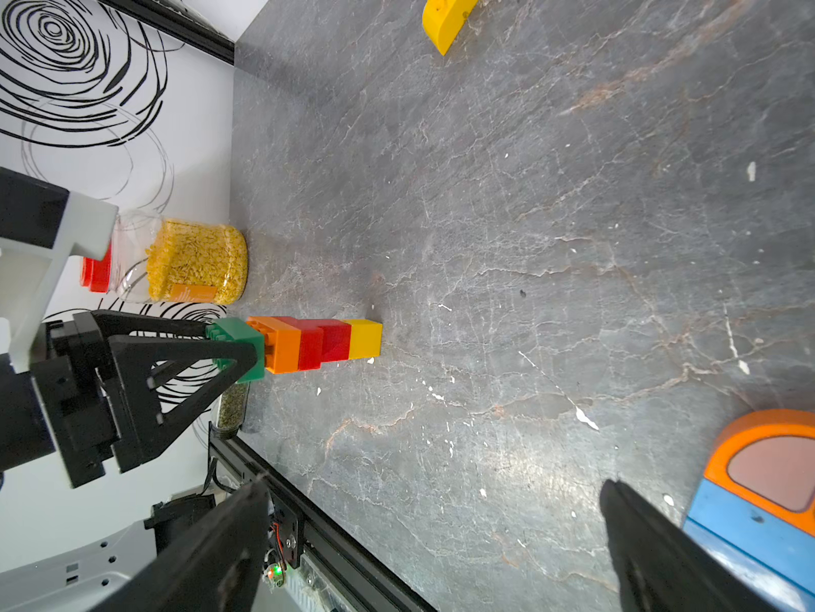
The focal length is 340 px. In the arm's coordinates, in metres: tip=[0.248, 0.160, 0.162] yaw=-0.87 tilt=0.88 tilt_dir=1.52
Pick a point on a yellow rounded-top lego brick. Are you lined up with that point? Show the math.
Yellow rounded-top lego brick: at (443, 24)
Where the gripper would land if it went straight down: (604, 413)
Gap right in the picture ≈ -0.105 m
Gap up in the picture ≈ 0.283 m
Picture right, in the arm's axes = (cos(yaw), sin(yaw)) = (cos(-0.87), sin(-0.87)) = (0.645, -0.764)
Picture up, in the arm's axes = (-sin(yaw), cos(yaw)) = (0.764, 0.645)
Move = gap right × picture right + gap up × picture up = -0.105 × (0.645, -0.764) + 0.283 × (0.764, 0.645) = (0.148, 0.263) m
Goal = tip + move = (0.248, 0.160) + (0.148, 0.263) = (0.396, 0.423) m
Length of the move = √(0.148² + 0.263²) = 0.302 m
Lined up (within 0.02 m)? 0.302 ≥ 0.02, so no
